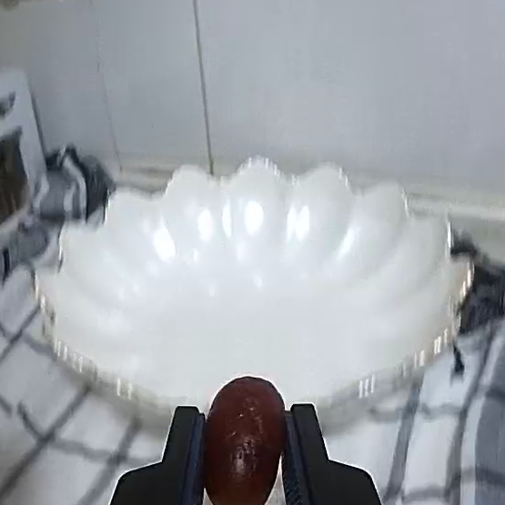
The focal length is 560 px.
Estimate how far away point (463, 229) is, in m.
0.454
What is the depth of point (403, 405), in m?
0.327
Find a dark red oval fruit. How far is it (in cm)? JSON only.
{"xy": [242, 422], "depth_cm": 11.6}
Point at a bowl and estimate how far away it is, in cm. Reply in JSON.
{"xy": [308, 282], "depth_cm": 43.7}
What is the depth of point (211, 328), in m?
0.399
